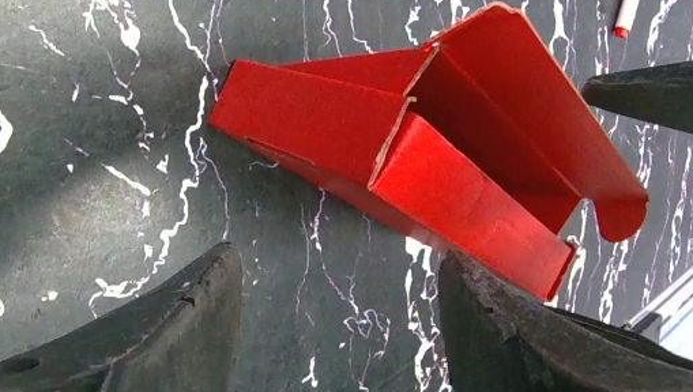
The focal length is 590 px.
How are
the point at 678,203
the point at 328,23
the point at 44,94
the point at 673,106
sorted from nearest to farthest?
the point at 44,94 → the point at 673,106 → the point at 328,23 → the point at 678,203

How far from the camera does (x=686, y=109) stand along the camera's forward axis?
197 mm

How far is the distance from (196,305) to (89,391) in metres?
0.042

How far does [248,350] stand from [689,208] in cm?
54.7

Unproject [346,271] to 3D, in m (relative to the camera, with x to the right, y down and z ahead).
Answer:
(0.000, 0.034, 0.266)

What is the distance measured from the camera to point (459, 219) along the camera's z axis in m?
0.176

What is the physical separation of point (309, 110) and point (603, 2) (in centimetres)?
29.6

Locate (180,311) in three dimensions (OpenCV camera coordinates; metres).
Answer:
(-0.028, 0.019, 0.098)

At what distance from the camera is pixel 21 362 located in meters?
0.077

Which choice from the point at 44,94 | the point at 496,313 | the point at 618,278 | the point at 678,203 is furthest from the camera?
the point at 678,203

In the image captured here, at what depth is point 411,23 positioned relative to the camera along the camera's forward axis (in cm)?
25.9

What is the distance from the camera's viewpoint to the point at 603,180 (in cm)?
21.5

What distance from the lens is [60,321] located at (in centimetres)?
18.1

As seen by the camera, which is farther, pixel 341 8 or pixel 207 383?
pixel 341 8

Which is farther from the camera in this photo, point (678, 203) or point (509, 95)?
point (678, 203)

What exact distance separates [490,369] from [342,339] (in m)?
0.184

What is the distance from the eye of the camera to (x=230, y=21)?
198mm

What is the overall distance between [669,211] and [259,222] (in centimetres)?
48.4

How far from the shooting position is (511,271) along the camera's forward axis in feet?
0.685

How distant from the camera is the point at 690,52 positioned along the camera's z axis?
1.684ft

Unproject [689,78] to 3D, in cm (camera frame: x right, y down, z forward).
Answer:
(10.8, -3.7, 18.3)

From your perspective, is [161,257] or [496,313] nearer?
[496,313]

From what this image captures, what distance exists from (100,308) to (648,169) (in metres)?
0.468
